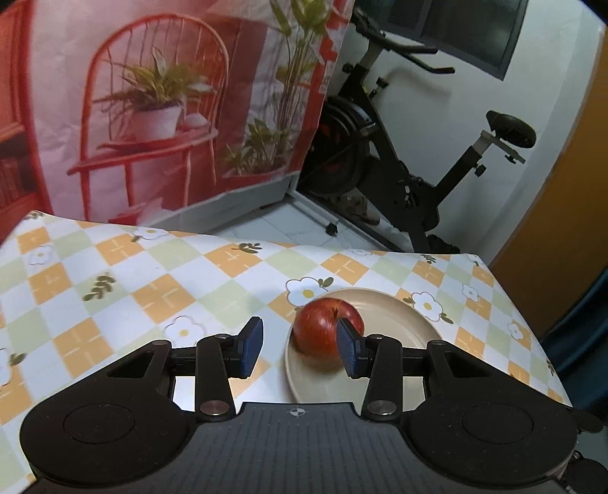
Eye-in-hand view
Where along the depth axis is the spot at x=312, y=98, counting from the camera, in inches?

I'd say 39 in.

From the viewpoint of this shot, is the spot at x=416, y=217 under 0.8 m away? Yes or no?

No.

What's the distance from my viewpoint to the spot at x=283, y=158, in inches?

The camera is 43 in from the spot at x=283, y=158.

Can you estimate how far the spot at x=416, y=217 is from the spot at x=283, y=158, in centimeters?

That's roughly 61 cm.

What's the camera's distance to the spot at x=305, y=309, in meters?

0.26 m, roughly.

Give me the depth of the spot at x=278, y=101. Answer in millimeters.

Approximately 886 mm.

